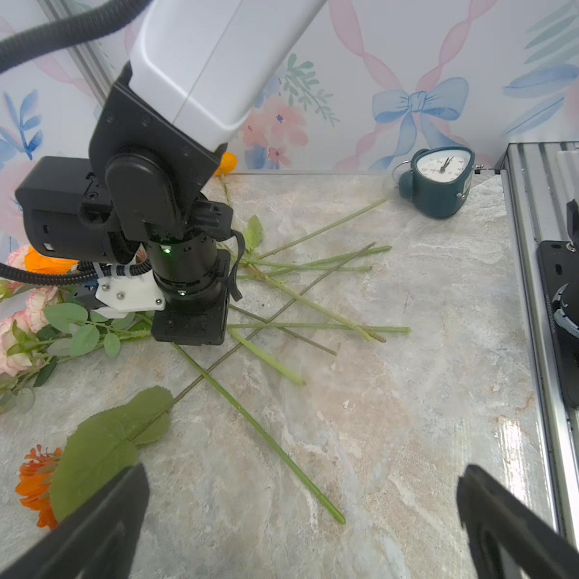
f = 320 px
The off-center distance of the teal clock at (435, 179) from the gripper centerline is 17.9 cm right.
The off-center distance of the green stem at (265, 435) from the gripper centerline is 3.7 cm left.
From the lens, the green stem at (265, 435) is about 32.8 cm away.
The camera sees the teal clock at (435, 179) at a depth of 43.4 cm.
Looking through the wrist camera, the vertical separation between the gripper's forward line and the teal clock at (435, 179) is 2.1 cm up.
